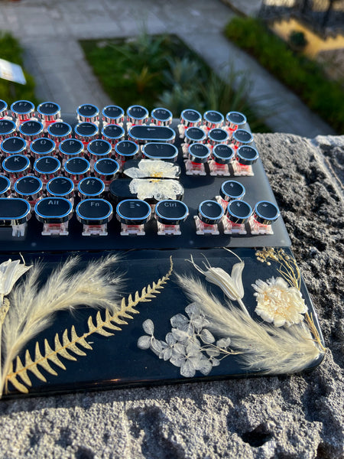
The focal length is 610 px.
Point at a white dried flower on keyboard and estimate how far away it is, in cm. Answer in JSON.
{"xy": [279, 302], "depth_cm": 35.5}
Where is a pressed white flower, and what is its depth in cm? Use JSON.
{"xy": [225, 280], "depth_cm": 35.8}
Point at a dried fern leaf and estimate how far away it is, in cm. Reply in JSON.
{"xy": [79, 340], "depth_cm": 32.9}
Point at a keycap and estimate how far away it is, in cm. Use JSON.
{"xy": [150, 134], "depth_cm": 42.1}
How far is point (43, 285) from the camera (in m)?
0.34
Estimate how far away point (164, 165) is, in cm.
40.5
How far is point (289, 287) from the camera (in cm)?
36.6
